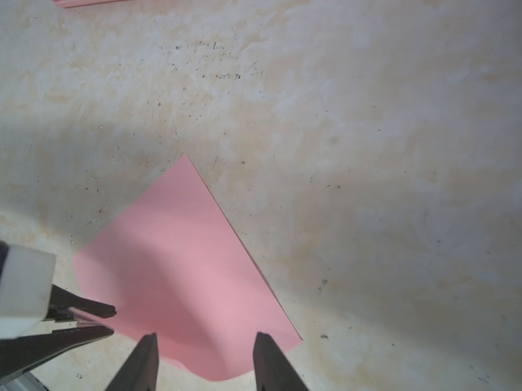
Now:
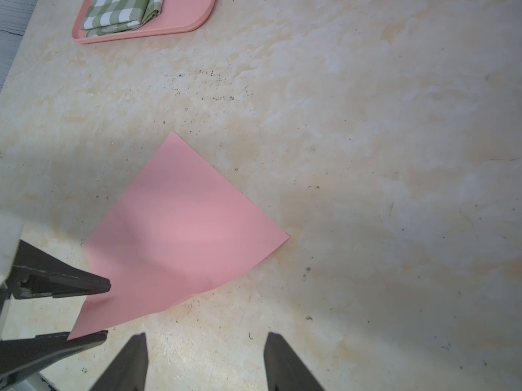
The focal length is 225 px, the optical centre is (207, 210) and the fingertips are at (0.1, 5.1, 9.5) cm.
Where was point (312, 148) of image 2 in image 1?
[333, 139]
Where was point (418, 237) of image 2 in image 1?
[457, 251]
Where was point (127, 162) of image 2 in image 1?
[118, 150]
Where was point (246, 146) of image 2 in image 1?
[254, 134]
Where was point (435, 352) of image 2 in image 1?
[471, 381]
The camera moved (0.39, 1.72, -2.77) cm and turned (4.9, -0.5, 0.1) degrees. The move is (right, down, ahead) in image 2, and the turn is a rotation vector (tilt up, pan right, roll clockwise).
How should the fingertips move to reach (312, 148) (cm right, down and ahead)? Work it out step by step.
Same point in image 1: (333, 139)
Lens distortion: small
Corrected for the turn = (333, 139) rotated by (-4.9, 0.5, -0.1) degrees = (333, 159)
Disparity in x = 333 - 312 = 21 px
Pixels from centre = 333 - 207 = 126 px
Depth = (focal length * move right - pixels from centre * move ahead) / disparity = (225 * 0.39 - 126 * (-2.77)) / 21 = (87.75 - (-349.02)) / 21 = 436.77 / 21 = 20.8 cm
Right of the camera ~ 9.8 cm
Down from the camera ~ -5.4 cm
From the fingertips = (right, down, depth) - fingertips = (9.8, -5.4, 20.8) - (0.1, 5.1, 9.5) = (9.7, -10.5, 11.3) cm
Between the fingers? no
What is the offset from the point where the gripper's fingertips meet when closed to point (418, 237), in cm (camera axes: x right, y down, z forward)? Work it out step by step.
Same point in image 1: (457, 251)
Lens distortion: small
Corrected for the turn = (457, 251) rotated by (-4.9, 0.5, -0.1) degrees = (467, 271)
Disparity in x = 467 - 418 = 49 px
Pixels from centre = 467 - 207 = 260 px
Depth = (focal length * move right - pixels from centre * move ahead) / disparity = (225 * 0.39 - 260 * (-2.77)) / 49 = (87.75 - (-720.2)) / 49 = 807.95 / 49 = 16.5 cm
Right of the camera ~ 15.5 cm
Down from the camera ~ 1.8 cm
From the fingertips = (right, down, depth) - fingertips = (15.5, 1.8, 16.5) - (0.1, 5.1, 9.5) = (15.4, -3.3, 7.0) cm
Between the fingers? no
